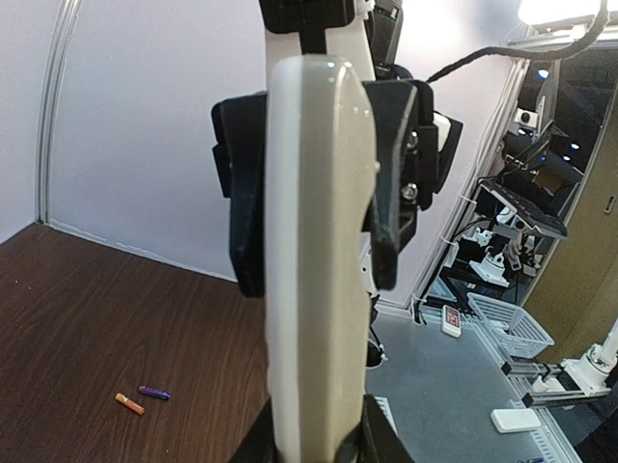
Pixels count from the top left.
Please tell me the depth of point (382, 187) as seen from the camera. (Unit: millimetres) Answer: 77
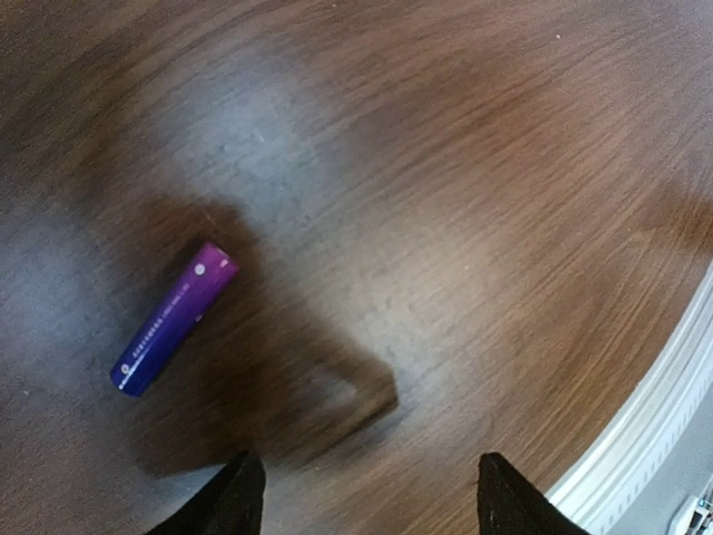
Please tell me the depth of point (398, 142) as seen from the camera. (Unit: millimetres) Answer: 101
